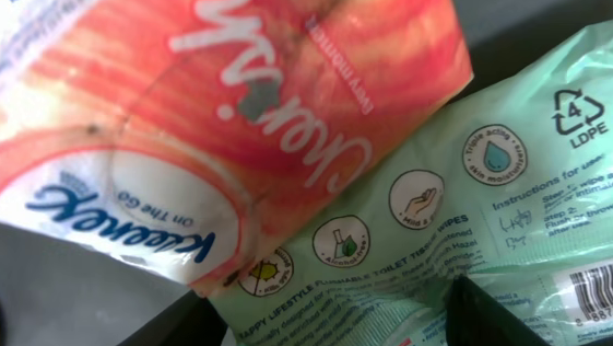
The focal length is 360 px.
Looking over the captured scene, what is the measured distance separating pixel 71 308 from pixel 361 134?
4.94 inches

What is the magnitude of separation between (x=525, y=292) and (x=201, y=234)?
7.7 cm

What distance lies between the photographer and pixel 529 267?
0.08 metres

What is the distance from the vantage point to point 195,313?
3.09 inches

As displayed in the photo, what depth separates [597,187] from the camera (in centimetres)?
7.5

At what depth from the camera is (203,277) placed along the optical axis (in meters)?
0.07

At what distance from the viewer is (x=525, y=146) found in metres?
0.08

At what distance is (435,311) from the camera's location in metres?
0.08

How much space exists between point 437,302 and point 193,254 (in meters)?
0.06

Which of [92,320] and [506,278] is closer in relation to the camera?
[506,278]

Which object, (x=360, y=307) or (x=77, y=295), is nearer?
(x=360, y=307)

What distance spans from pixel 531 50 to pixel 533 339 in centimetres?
6.5

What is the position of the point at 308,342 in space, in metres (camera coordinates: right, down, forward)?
(0.001, 0.040, 0.084)

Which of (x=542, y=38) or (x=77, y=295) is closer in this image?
(x=542, y=38)

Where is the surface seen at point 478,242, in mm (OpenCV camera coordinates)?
(41, 16, 82)

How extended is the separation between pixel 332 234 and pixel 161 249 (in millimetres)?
36

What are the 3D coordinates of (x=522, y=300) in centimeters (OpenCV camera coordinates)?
(5.3, 3.1, 8.4)

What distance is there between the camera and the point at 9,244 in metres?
0.12

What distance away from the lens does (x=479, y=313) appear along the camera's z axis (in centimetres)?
6.8

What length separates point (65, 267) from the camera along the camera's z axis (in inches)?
4.89
